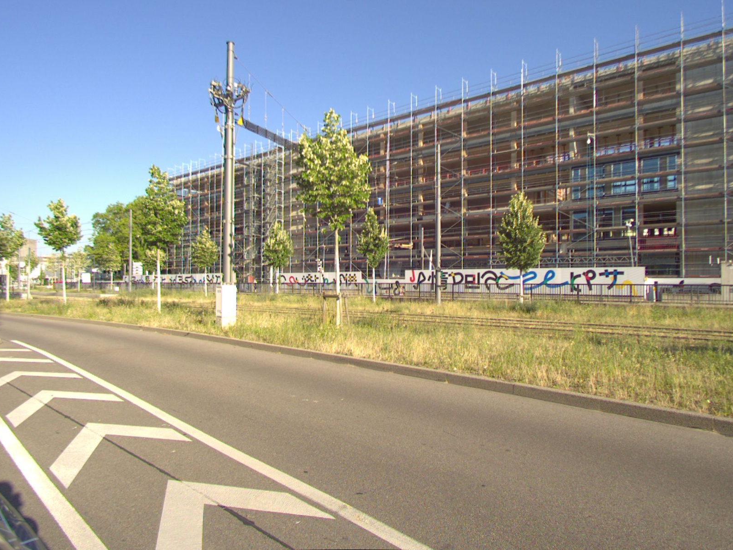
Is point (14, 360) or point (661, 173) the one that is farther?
point (661, 173)

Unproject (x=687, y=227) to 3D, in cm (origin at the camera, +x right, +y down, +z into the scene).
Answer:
(2558, -372, 3716)

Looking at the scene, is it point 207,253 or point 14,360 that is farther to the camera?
point 207,253

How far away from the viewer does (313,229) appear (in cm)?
6254

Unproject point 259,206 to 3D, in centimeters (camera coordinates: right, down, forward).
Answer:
(-1672, -1035, 7128)

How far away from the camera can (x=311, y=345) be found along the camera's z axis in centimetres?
934

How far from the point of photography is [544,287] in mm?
36888

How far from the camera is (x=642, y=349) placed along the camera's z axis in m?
9.57

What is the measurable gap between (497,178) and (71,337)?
138ft

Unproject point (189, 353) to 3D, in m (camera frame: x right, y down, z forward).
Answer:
(-3.66, 1.56, 9.35)

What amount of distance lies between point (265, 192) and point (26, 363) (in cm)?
6281

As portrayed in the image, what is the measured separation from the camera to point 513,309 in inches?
958

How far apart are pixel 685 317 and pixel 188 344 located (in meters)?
19.7

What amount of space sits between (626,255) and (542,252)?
20105 millimetres

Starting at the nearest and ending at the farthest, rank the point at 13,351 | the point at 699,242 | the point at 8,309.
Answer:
the point at 13,351, the point at 8,309, the point at 699,242

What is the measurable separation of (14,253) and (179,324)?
84.7ft

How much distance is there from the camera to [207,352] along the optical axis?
374 inches

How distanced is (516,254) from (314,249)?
38.3 meters

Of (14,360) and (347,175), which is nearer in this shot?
(14,360)

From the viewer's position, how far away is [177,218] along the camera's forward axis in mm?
18790

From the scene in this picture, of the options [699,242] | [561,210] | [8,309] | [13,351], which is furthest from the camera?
[561,210]

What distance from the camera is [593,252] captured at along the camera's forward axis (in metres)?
41.2

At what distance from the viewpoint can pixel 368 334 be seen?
10867mm
